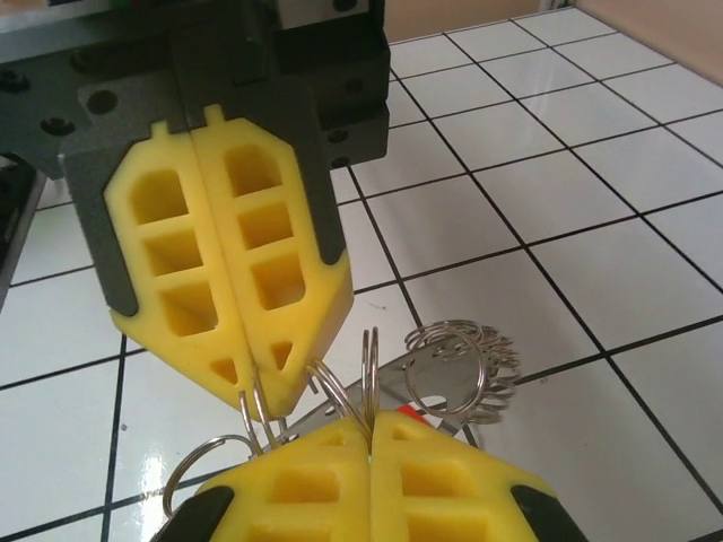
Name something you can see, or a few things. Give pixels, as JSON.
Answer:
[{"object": "keyring", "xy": [368, 367]}, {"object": "coil", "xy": [456, 364]}]

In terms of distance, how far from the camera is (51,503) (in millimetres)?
243

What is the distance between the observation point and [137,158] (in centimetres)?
8.9

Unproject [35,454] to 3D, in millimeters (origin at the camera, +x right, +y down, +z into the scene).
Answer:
(-194, 106, 263)

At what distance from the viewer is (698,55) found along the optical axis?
510mm

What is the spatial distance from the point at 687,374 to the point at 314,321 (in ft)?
0.88

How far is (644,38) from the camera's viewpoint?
552 millimetres

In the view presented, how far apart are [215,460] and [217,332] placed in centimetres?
19.3

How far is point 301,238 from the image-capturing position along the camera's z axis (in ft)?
0.30

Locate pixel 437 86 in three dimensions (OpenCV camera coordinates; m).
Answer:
(0.089, -0.219, 0.514)

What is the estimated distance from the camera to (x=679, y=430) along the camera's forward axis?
0.24 m

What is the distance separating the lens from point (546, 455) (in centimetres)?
23.8

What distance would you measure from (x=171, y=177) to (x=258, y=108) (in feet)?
0.07

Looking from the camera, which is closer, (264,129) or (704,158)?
(264,129)

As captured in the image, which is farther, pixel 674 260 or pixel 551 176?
pixel 551 176

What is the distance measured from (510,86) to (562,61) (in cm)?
8.8

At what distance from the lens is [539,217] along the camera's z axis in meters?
0.36

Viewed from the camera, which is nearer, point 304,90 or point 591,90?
point 304,90
